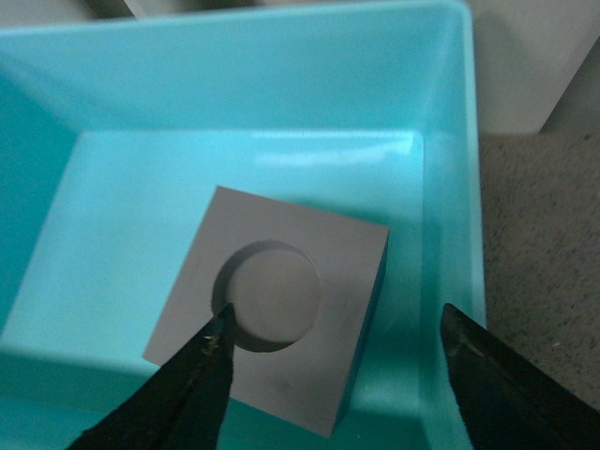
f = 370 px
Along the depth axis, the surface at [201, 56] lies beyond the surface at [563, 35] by 1.9 inches.
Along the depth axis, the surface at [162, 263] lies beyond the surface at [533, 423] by 8.2 inches.
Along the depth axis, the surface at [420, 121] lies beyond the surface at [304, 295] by 3.4 inches.
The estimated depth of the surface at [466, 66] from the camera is 6.5 inches.
